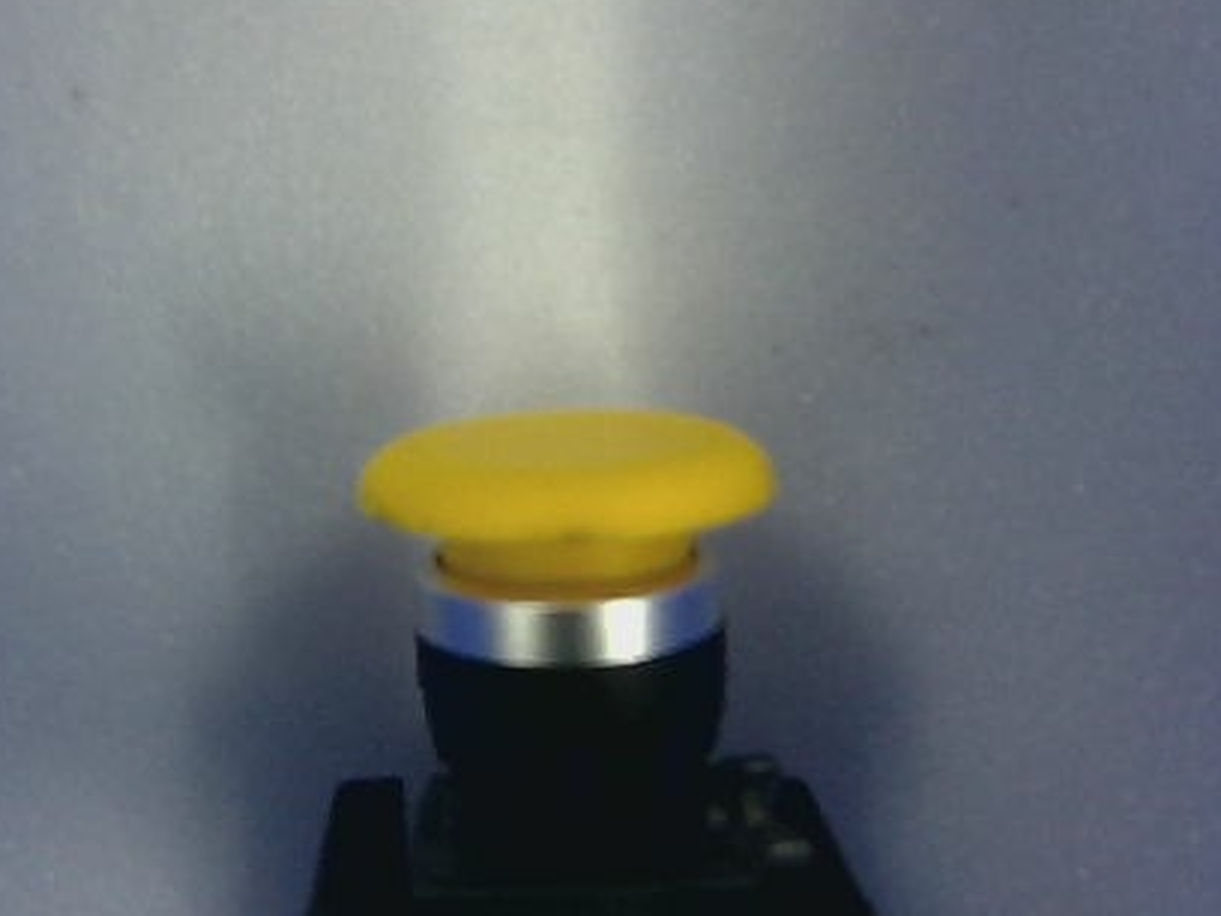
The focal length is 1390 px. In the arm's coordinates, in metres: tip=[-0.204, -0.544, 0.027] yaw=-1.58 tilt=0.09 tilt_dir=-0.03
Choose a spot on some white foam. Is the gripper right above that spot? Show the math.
White foam: pixel (312, 52)
Where the gripper would land: (569, 866)
Offset right in the picture ≈ -0.027 m
Offset up in the picture ≈ 0.093 m
Picture right, in the arm's axes = (cos(yaw), sin(yaw)) = (cos(-1.58), sin(-1.58)) = (-0.009, -1.000)
Picture up, in the arm's axes = (-sin(yaw), cos(yaw)) = (1.000, -0.009)
Move = offset right * picture right + offset up * picture up = -0.027 * (-0.009, -1.000) + 0.093 * (1.000, -0.009) = (0.093, 0.026) m
Goal = tip + move = (-0.204, -0.544) + (0.093, 0.026) = (-0.111, -0.518) m
Length of the move = sqrt(0.093^2 + 0.026^2) = 0.097 m
Lined up (within 0.02 m)? 0.097 >= 0.02, so no
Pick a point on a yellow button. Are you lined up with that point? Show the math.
Yellow button: pixel (564, 501)
Where the gripper would land: (569, 866)
Offset right in the picture ≈ -0.001 m
Offset up in the picture ≈ 0.045 m
Picture right, in the arm's axes = (cos(yaw), sin(yaw)) = (cos(-1.58), sin(-1.58)) = (-0.009, -1.000)
Picture up, in the arm's axes = (-sin(yaw), cos(yaw)) = (1.000, -0.009)
Move = offset right * picture right + offset up * picture up = -0.001 * (-0.009, -1.000) + 0.045 * (1.000, -0.009) = (0.045, 0.001) m
Goal = tip + move = (-0.204, -0.544) + (0.045, 0.001) = (-0.159, -0.543) m
Length of the move = sqrt(0.045^2 + 0.001^2) = 0.045 m
Lined up (within 0.02 m)? 0.045 >= 0.02, so no
